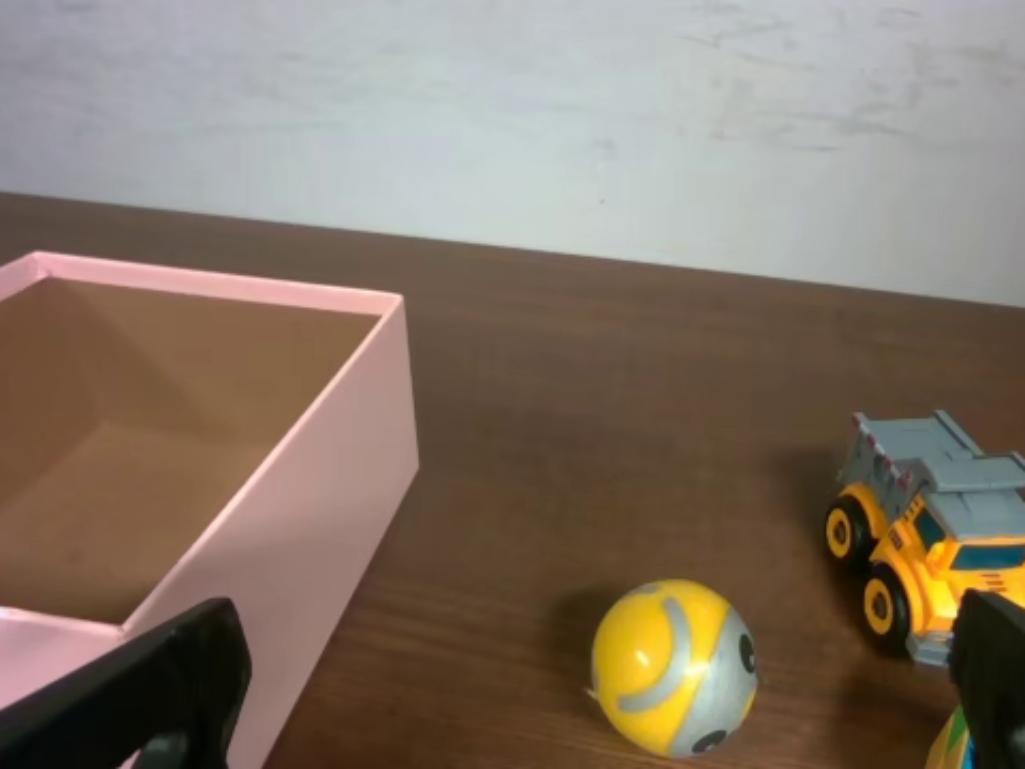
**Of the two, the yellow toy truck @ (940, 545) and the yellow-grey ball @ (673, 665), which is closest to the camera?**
The yellow-grey ball.

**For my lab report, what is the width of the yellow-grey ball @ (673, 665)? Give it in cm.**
~6 cm.

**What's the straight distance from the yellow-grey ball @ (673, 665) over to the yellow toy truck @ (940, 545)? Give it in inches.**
~5 in.

